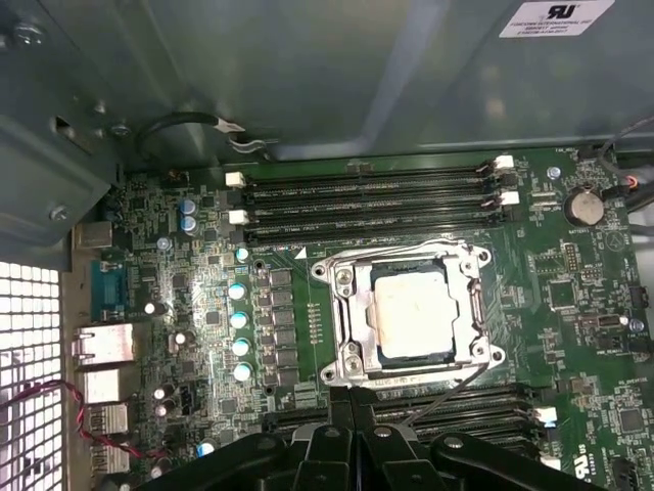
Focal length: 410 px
### Depth reading at the cpu at <415, 317>?
A: 0.216 m B: 0.304 m
A

### Distance of the cover at <343, 327> from camera < 0.09 m?
A: No B: Yes
A

### What distance separates the surface at <120, 288> from the camera?
A: 0.209 m B: 0.108 m C: 0.403 m
A

### How far off is the surface at <514, 328> from whoever took this picture?
A: 0.152 m B: 0.228 m
B

### Which of the surface at <568, 294> and the surface at <122, 434> is at the front, depth-wise?
A: the surface at <568, 294> B: the surface at <122, 434>
B

